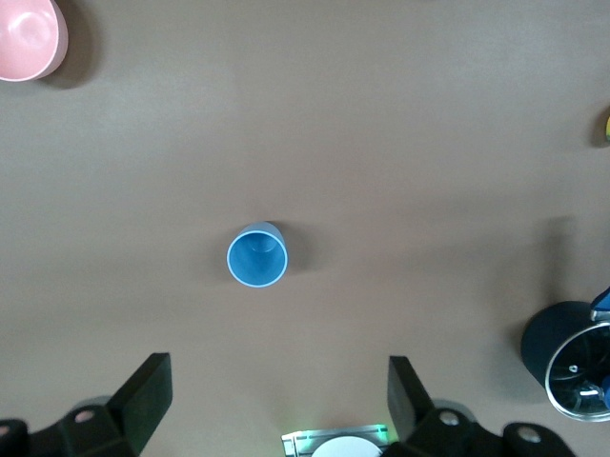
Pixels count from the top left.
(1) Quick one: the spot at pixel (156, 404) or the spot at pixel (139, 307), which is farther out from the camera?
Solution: The spot at pixel (139, 307)
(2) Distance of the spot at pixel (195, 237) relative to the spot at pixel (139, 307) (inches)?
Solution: ~6.5 in
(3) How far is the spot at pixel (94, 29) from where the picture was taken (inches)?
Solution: ~20.1 in
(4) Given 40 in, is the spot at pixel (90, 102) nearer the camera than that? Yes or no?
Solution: Yes
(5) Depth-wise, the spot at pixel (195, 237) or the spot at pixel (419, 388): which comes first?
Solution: The spot at pixel (419, 388)
